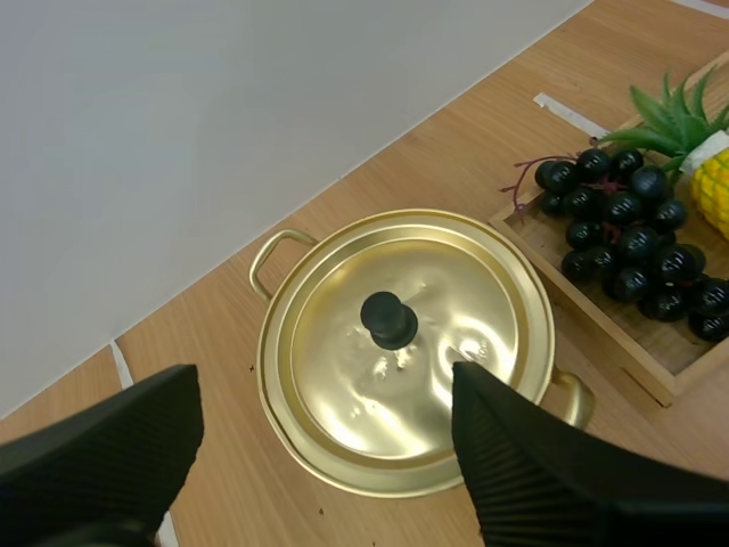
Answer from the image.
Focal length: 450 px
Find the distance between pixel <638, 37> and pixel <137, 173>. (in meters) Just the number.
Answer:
0.445
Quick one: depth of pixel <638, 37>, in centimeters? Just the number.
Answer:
40.0
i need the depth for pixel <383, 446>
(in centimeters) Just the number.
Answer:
22.7
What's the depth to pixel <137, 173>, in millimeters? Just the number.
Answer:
318
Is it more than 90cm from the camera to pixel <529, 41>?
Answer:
No
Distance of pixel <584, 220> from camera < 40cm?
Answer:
Yes
